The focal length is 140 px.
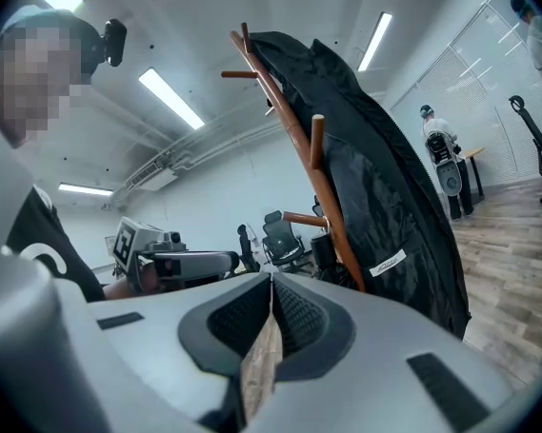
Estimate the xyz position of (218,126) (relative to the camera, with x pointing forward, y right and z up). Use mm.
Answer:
(2653, -1139, 1919)

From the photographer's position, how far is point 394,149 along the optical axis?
15.6cm

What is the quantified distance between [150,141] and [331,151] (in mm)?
3576

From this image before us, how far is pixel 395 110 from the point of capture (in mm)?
2267

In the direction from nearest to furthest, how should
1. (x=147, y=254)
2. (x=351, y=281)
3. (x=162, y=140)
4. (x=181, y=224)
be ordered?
(x=147, y=254) → (x=351, y=281) → (x=162, y=140) → (x=181, y=224)

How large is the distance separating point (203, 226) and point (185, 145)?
6.248 ft

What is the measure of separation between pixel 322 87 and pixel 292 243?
234.8cm

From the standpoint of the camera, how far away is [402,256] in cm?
16.0

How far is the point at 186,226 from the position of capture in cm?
334.8

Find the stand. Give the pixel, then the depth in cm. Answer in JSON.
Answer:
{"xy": [300, 155], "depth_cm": 26.0}

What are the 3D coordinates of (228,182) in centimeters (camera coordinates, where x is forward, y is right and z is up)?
(320.3, -99.7, 78.6)

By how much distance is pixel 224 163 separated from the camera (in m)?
3.203

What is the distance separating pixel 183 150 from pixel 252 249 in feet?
8.560

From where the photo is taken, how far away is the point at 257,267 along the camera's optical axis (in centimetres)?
236.4

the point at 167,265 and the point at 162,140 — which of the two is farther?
the point at 162,140

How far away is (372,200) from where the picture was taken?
0.591 ft

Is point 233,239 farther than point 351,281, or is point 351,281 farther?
point 233,239

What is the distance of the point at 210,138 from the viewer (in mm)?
2862
